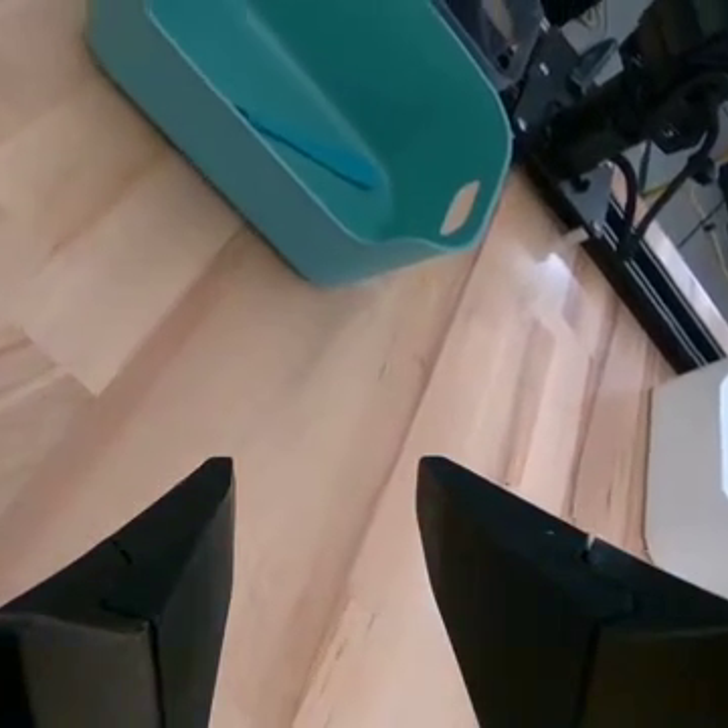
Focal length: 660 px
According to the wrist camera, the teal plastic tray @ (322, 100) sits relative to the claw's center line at 0.068 metres up.
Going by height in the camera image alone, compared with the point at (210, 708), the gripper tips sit higher.
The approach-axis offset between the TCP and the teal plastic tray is 0.320 metres.
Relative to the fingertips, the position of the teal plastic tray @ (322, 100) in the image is higher.
